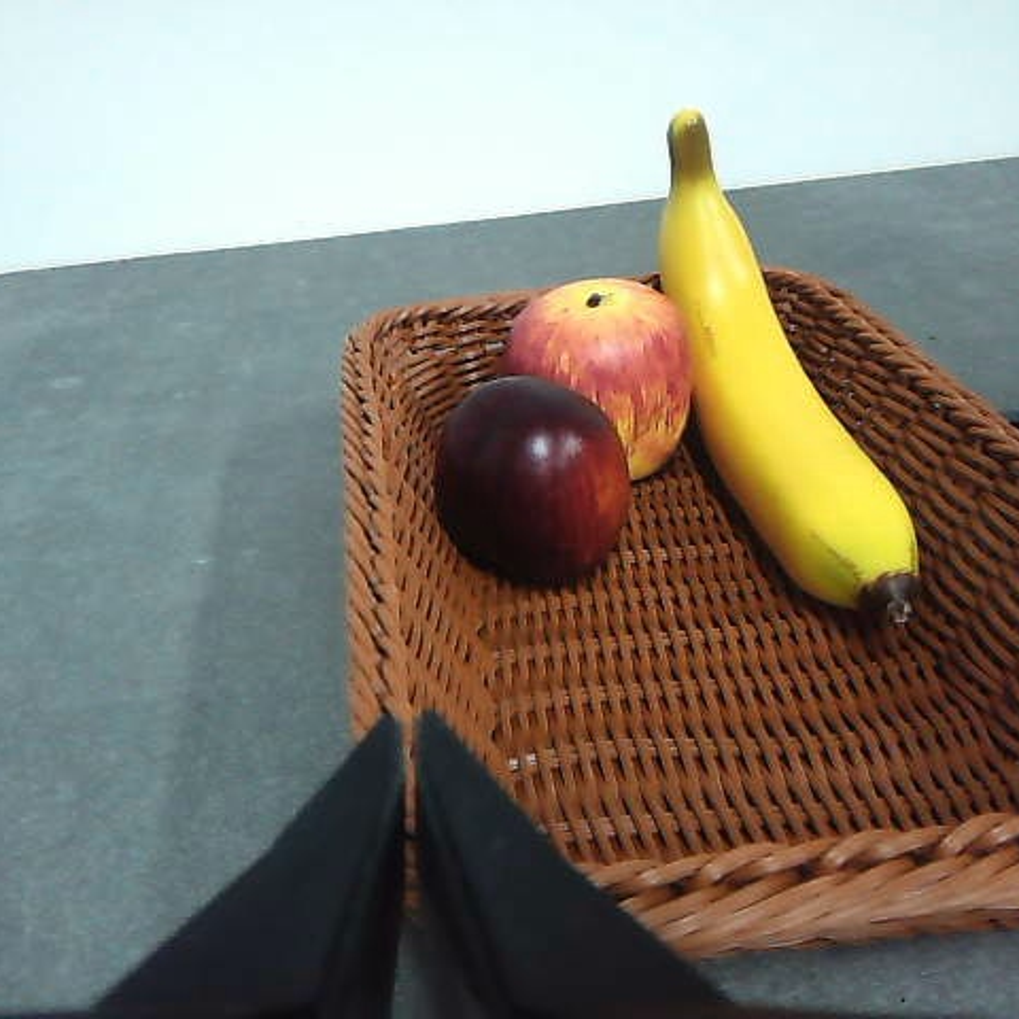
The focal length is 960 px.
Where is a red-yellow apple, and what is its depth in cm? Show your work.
Pixel: (612, 359)
Endpoints: (540, 295), (686, 418)
Size in pixels = √((686 − 540)² + (418 − 295)²) = 191 px
True size ≈ 6.9 cm
Depth = focal length × true size ÷ size in pixels = 960 × 6.9 ÷ 191 = 34.7 cm
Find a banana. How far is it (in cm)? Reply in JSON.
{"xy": [767, 395], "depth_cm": 32.4}
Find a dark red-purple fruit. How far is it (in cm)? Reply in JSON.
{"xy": [536, 480], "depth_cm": 29.3}
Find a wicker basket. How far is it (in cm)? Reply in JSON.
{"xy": [737, 828], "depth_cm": 23.8}
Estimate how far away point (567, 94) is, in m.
0.67
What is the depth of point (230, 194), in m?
0.68
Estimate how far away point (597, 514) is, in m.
0.30
